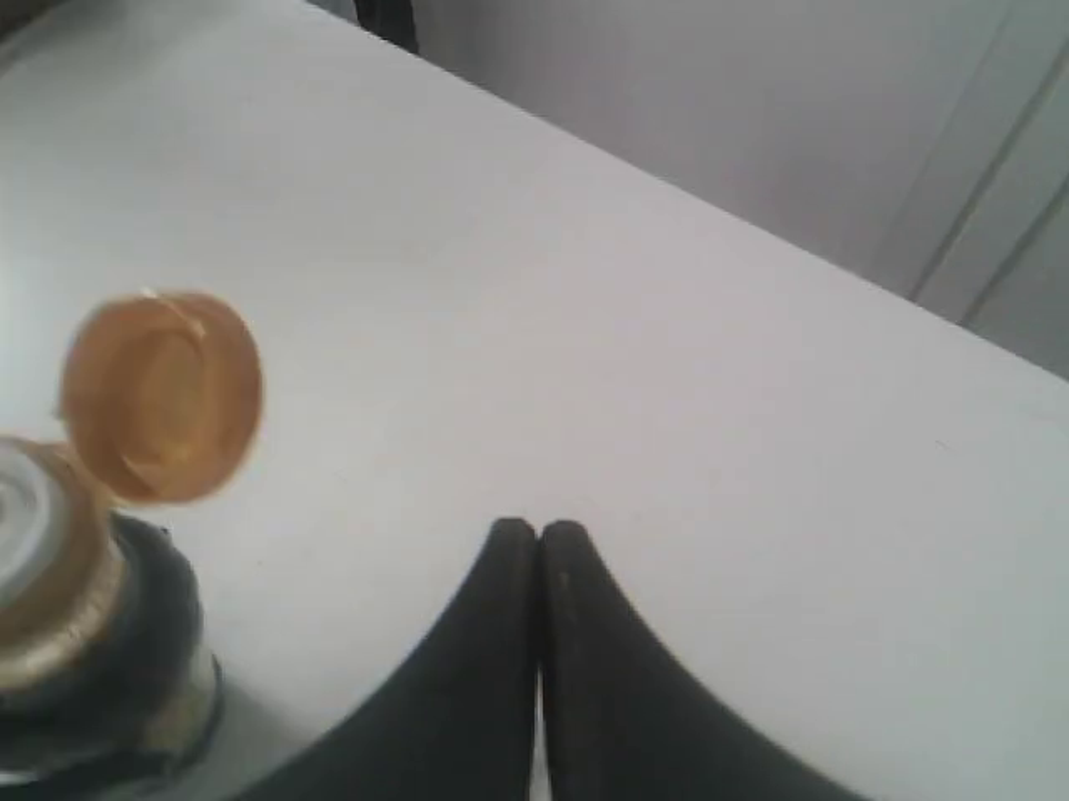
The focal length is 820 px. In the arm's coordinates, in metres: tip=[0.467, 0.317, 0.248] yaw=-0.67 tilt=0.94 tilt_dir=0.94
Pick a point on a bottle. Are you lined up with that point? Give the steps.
Bottle: pixel (109, 675)
Going straight down, the gripper lands at: (545, 786)
Gap right in the image ≈ -0.110 m
Gap up in the image ≈ 0.010 m
Image right, in the arm's axes = (cos(yaw), sin(yaw)) = (cos(-0.67), sin(-0.67)) = (0.784, -0.621)
Image up, in the arm's axes = (-sin(yaw), cos(yaw)) = (0.621, 0.784)
Move = gap right · image right + gap up · image up = -0.110 · (0.784, -0.621) + 0.010 · (0.621, 0.784) = (-0.080, 0.076) m
Target = tip + move = (0.467, 0.317) + (-0.080, 0.076) = (0.387, 0.393) m
Length of the move = √((-0.080)² + 0.076²) = 0.110 m
Lined up (within 0.02 m)? 0.110 ≥ 0.02, so no
